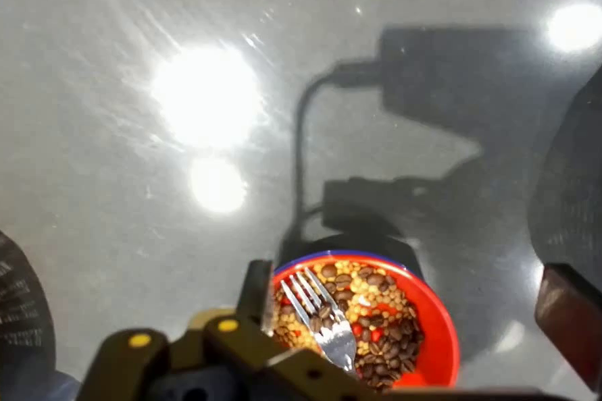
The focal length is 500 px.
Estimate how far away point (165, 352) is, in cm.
10.5
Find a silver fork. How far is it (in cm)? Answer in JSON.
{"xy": [318, 311], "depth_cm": 34.6}
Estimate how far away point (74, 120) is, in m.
0.314
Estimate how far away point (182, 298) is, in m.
0.346
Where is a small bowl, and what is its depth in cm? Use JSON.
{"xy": [438, 362], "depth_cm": 31.9}
